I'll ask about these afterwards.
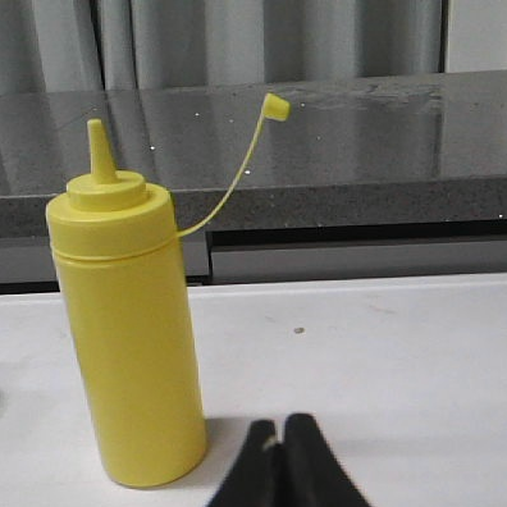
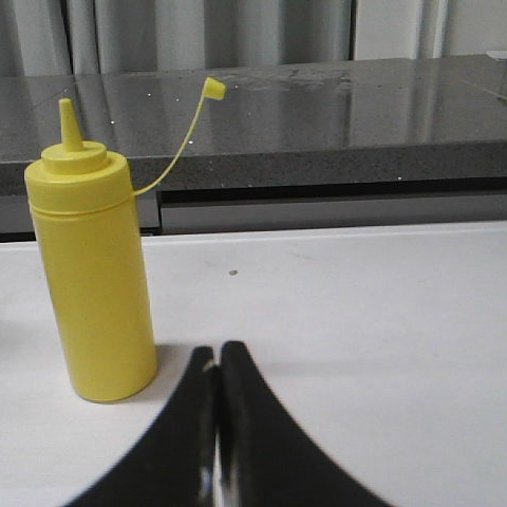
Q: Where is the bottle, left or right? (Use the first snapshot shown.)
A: left
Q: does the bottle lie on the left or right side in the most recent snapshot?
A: left
